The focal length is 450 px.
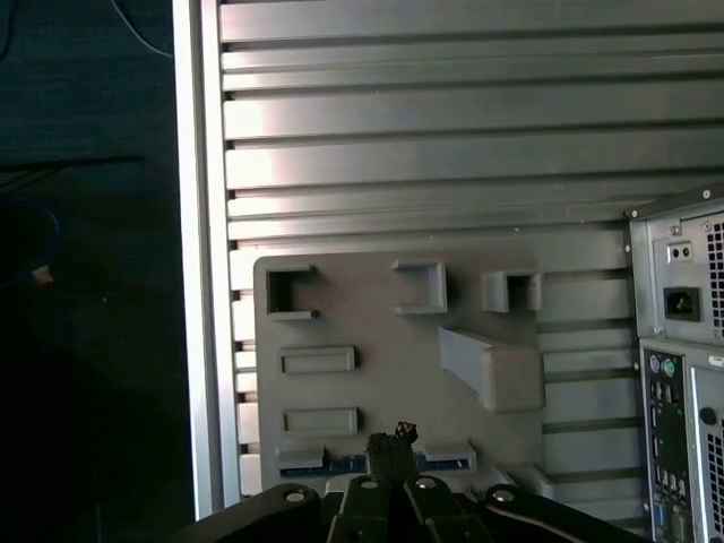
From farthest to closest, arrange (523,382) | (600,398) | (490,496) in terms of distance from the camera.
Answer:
(600,398), (523,382), (490,496)

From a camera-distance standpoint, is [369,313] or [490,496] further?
[369,313]

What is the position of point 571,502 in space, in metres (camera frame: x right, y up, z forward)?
(0.168, -0.179, 0.352)

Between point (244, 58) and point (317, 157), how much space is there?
10.0 centimetres

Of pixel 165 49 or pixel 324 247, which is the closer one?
pixel 324 247

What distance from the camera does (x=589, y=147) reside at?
35.8 centimetres

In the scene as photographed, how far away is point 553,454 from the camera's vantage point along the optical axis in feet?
1.15

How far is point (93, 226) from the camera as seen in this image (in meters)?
1.17

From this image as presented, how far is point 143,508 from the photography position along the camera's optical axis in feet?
3.76

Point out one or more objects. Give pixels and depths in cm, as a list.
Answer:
- ram (447, 459): 32.0 cm
- grey tray (373, 322): 34.4 cm
- slatted metal table (453, 113): 35.7 cm

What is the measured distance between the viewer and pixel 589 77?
36.0 centimetres

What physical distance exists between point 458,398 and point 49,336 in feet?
3.94

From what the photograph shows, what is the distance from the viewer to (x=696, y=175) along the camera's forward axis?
36.0cm

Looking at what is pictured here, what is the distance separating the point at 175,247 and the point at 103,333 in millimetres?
292

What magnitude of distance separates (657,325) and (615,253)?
2.45 inches

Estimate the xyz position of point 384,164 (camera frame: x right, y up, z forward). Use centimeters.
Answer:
(1.9, 8.9, 35.4)

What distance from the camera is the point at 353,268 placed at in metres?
0.34

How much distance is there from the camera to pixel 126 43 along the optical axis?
3.915ft
